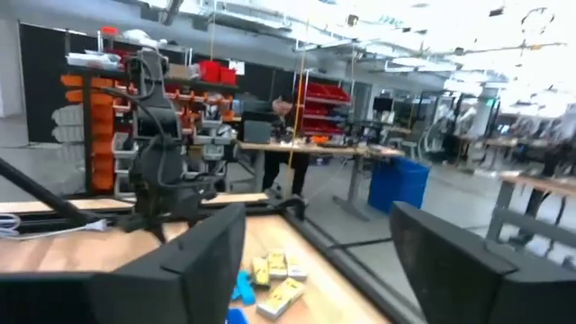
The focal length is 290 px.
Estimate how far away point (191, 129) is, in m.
2.31
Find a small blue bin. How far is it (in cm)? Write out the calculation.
Location: (399, 175)
Endpoints: (370, 180), (423, 192)
Apparent size = sqrt((423 - 370)^2 + (192 - 180)^2) = 54 px
Real size: about 62.9 cm
Depth = focal length * real size / apparent size = 290 * 62.9 / 54 = 337.8 cm
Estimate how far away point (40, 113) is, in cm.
369.0
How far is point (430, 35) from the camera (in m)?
5.40
